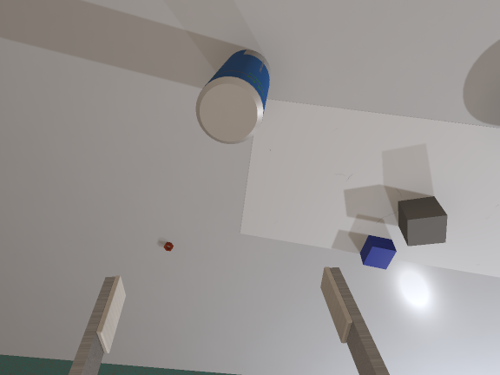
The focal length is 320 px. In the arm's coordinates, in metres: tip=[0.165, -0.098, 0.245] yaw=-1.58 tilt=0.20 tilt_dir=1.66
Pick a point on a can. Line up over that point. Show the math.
Can: at (235, 98)
Going straight down, the gripper lands at: (264, 96)
Gap right in the image ≈ -0.014 m
Gap up in the image ≈ 0.035 m
Image right, in the arm's axes = (cos(yaw), sin(yaw)) = (cos(-1.58), sin(-1.58)) = (-0.009, -1.000)
Image up, in the arm's axes = (-sin(yaw), cos(yaw)) = (1.000, -0.009)
Move = gap right × image right + gap up × image up = -0.014 × (-0.009, -1.000) + 0.035 × (1.000, -0.009) = (0.035, 0.014) m
Target = tip + move = (0.165, -0.098) + (0.035, 0.014) = (0.200, -0.084) m
Distance to move = √(0.035² + 0.014²) = 0.038 m
Already lined up (within 0.02 m)? 0.038 ≥ 0.02, so no
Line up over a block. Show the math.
Block: at (422, 221)
Going straight down, the gripper lands at: (264, 96)
Gap right in the image ≈ 0.190 m
Gap up in the image ≈ -0.127 m
Image right, in the arm's axes = (cos(yaw), sin(yaw)) = (cos(-1.58), sin(-1.58)) = (-0.009, -1.000)
Image up, in the arm's axes = (-sin(yaw), cos(yaw)) = (1.000, -0.009)
Move = gap right × image right + gap up × image up = 0.190 × (-0.009, -1.000) + (-0.127) × (1.000, -0.009) = (-0.129, -0.189) m
Target = tip + move = (0.165, -0.098) + (-0.129, -0.189) = (0.036, -0.287) m
Distance to move = √((-0.129)² + (-0.189)²) = 0.229 m
Already lined up (within 0.02 m)? 0.229 ≥ 0.02, so no
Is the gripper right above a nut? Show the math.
Nut: at (167, 247)
Going straight down, the gripper lands at: (264, 96)
Gap right in the image ≈ -0.145 m
Gap up in the image ≈ -0.242 m
Image right, in the arm's axes = (cos(yaw), sin(yaw)) = (cos(-1.58), sin(-1.58)) = (-0.009, -1.000)
Image up, in the arm's axes = (-sin(yaw), cos(yaw)) = (1.000, -0.009)
Move = gap right × image right + gap up × image up = -0.145 × (-0.009, -1.000) + (-0.242) × (1.000, -0.009) = (-0.241, 0.147) m
Target = tip + move = (0.165, -0.098) + (-0.241, 0.147) = (-0.076, 0.049) m
Distance to move = √((-0.241)² + 0.147²) = 0.282 m
Lined up (within 0.02 m)? 0.282 ≥ 0.02, so no
